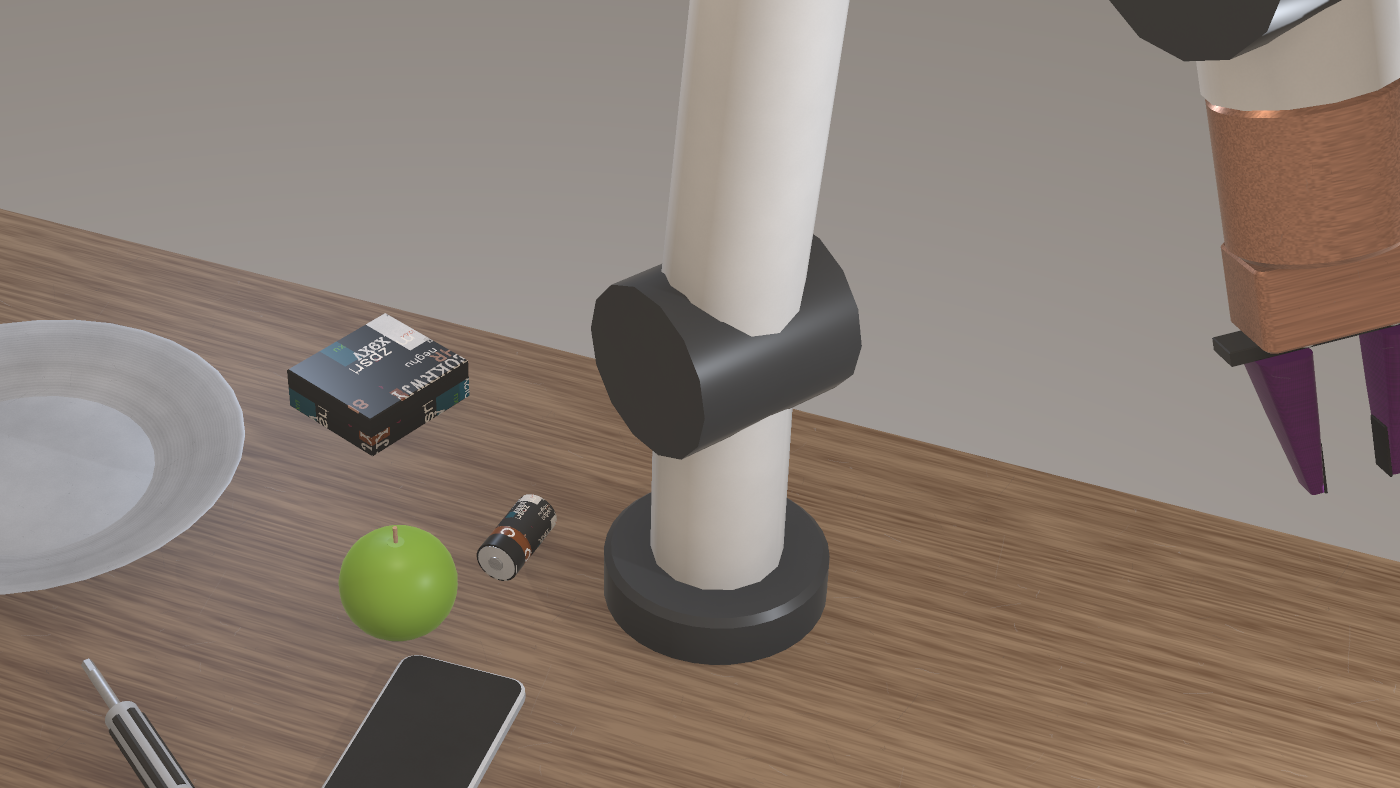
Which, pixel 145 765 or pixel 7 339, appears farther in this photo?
pixel 7 339

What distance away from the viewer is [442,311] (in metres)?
3.05

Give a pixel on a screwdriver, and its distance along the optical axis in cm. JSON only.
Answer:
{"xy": [138, 738], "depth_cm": 125.7}

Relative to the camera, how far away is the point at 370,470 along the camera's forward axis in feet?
4.81

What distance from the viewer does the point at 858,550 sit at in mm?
1419

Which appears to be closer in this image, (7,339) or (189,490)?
(189,490)

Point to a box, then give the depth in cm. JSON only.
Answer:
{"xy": [378, 383], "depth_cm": 148.6}

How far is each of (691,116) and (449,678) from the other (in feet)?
1.15

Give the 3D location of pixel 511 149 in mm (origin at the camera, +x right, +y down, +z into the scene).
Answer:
(-260, -338, 3362)

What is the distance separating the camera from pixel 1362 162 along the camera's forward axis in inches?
34.03

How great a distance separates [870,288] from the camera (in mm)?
3119

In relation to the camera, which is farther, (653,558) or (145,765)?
(653,558)

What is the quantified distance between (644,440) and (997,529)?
0.870ft

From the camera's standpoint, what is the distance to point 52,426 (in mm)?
1484

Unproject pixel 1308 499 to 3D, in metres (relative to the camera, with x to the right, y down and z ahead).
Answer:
(0.701, 0.122, 2.805)

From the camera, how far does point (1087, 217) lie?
3266 millimetres

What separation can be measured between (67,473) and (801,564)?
44.5 centimetres

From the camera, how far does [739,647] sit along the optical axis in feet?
4.36

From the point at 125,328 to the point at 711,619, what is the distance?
45.7cm
